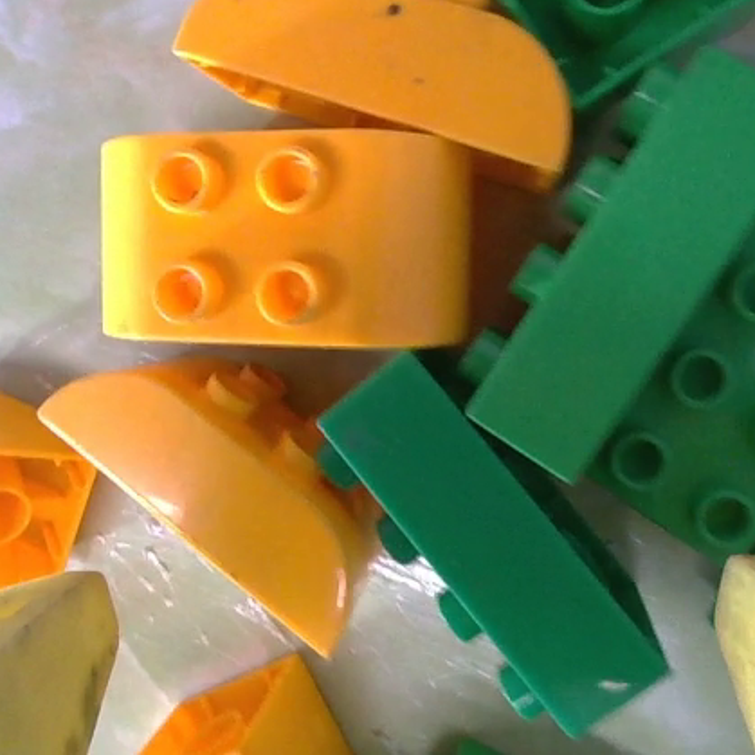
> Relative to the gripper, is the long green brick on the left? True or false?
false
